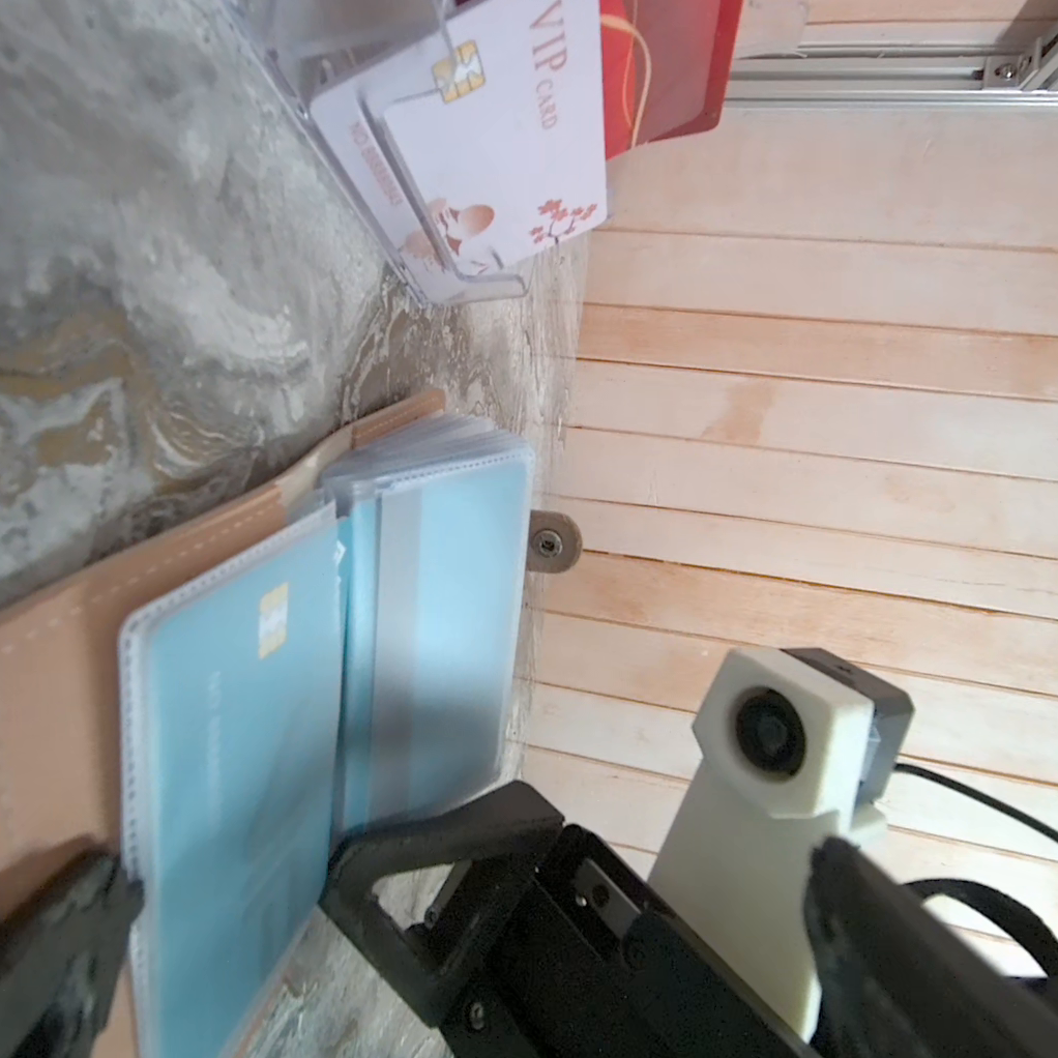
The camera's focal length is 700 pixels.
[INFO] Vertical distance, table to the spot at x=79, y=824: 0.0 centimeters
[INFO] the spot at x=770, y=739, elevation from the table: 10.9 centimeters
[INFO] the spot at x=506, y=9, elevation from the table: 3.6 centimeters
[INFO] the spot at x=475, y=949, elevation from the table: 3.9 centimeters
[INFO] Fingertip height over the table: 5.1 centimeters
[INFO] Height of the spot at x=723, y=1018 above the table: 10.3 centimeters
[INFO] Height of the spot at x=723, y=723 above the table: 9.8 centimeters
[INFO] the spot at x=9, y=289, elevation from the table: 0.0 centimeters
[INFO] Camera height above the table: 6.8 centimeters
